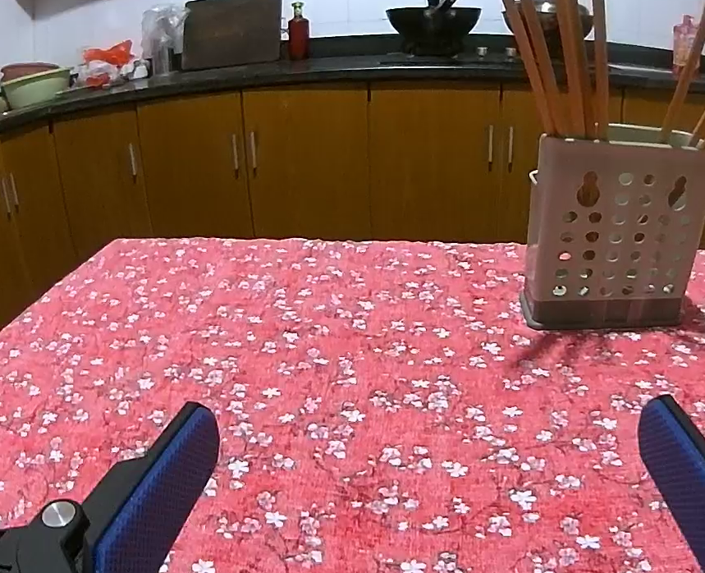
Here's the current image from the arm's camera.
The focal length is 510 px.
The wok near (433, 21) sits 1.395 metres from the camera.
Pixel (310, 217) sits 1.547 metres from the camera.
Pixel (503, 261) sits 0.457 metres from the camera.
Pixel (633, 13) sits 1.586 metres from the camera.
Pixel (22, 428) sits 0.273 metres from the camera.
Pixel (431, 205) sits 1.486 metres from the camera.
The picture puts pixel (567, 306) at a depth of 0.344 metres.
